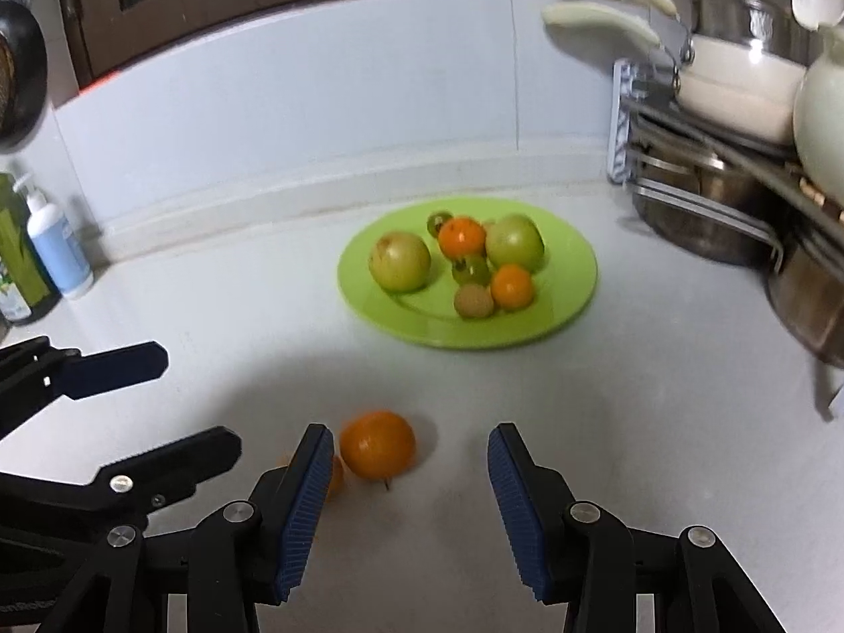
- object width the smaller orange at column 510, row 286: 3.2 cm
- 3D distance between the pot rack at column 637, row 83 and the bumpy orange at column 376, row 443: 46.6 cm
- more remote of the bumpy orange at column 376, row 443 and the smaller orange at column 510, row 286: the smaller orange
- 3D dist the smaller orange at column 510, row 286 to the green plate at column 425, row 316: 6.6 cm
